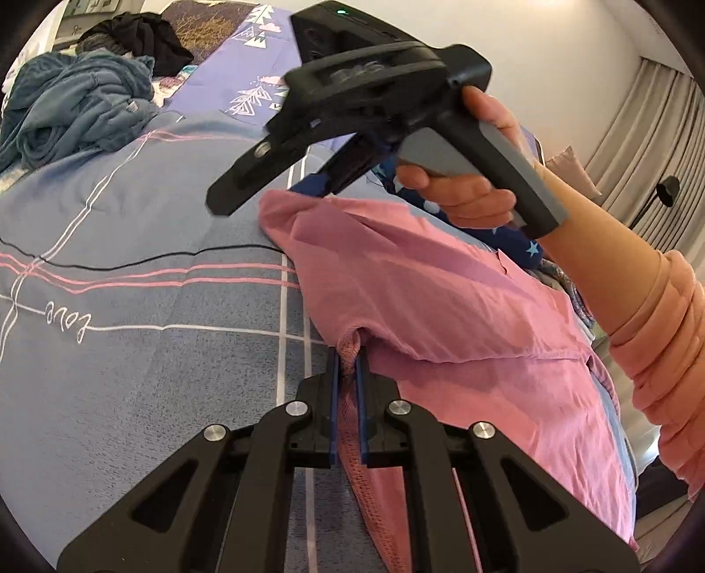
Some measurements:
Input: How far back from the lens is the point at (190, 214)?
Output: about 21.4 cm
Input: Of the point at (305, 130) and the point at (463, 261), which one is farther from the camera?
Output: the point at (463, 261)
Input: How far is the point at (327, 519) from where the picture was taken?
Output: about 8.0 cm
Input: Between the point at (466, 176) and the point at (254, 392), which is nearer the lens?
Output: the point at (254, 392)
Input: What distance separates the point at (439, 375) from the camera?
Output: about 15.3 cm
